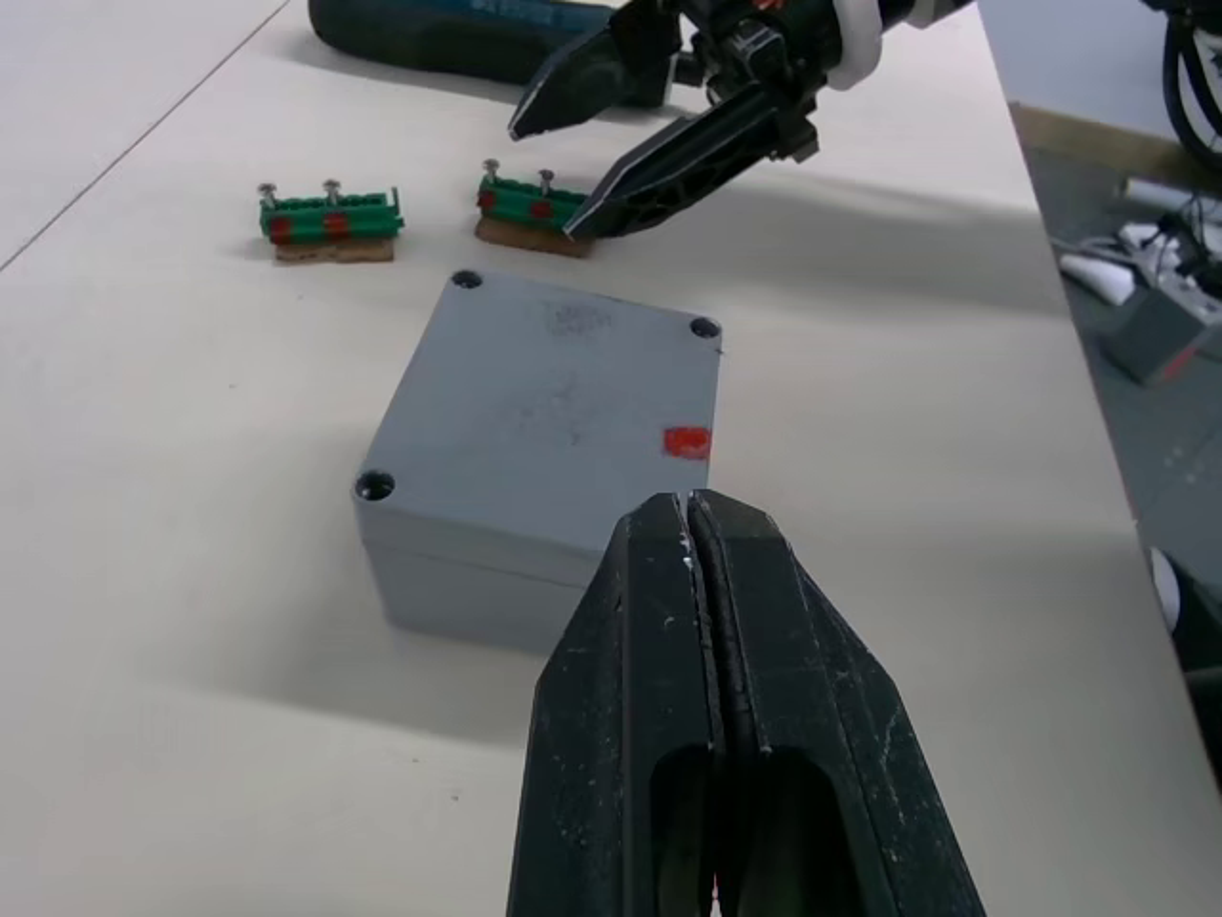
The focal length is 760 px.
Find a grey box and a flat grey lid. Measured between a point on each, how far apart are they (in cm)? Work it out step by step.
Grey box: pixel (480, 564), depth ≈ 16.6 cm
Flat grey lid: pixel (554, 392), depth ≈ 17.8 cm
Gap in the image plane ≈ 4.2 cm
Depth gap = 17.8 − 16.6 = 1.2 cm
Distance = √(gap in the image plane² + depth gap²) = √(4.2² + 1.2²) = 4.4 cm
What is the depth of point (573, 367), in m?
0.184
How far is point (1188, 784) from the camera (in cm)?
19.7
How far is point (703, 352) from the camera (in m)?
0.196
